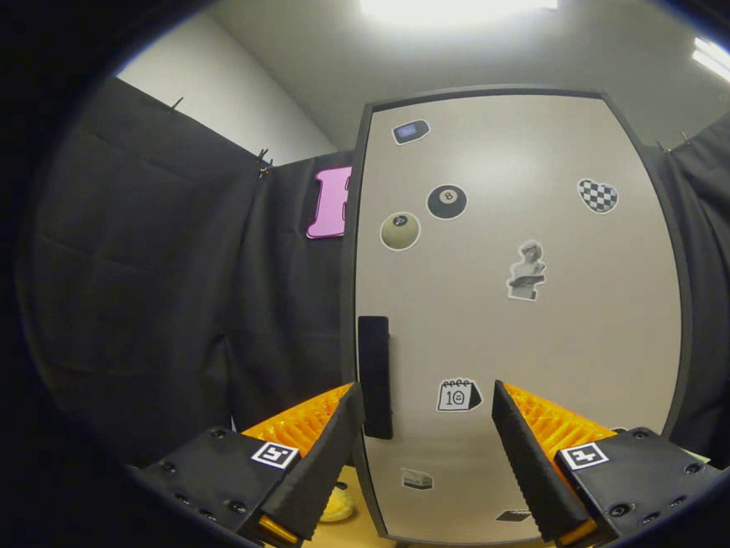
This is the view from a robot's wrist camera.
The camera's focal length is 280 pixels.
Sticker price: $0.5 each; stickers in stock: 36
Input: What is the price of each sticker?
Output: $0.5 each
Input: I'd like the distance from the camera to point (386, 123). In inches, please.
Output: 13.5 inches
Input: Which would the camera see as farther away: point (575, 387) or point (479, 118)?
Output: point (479, 118)
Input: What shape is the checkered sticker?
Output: A heart
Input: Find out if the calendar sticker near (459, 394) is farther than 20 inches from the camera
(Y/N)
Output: N
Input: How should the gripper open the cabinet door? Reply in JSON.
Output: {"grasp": "close the fingers around the black vertical handle", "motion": "pull gently and let the door swing", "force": "light to moderate"}
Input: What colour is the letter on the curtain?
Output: The letter is pink.
